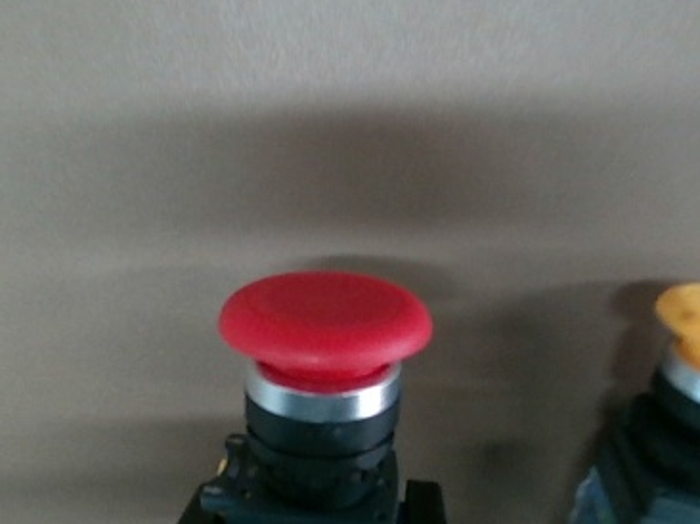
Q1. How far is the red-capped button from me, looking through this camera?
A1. 13.4 cm

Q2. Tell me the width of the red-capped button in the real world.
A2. 3.9 cm

